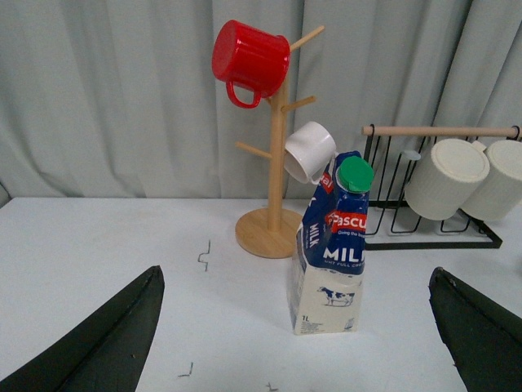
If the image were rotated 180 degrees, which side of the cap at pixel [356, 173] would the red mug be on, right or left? right
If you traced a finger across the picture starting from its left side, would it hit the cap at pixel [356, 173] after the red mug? yes
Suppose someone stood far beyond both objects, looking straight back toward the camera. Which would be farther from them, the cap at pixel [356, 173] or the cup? the cap
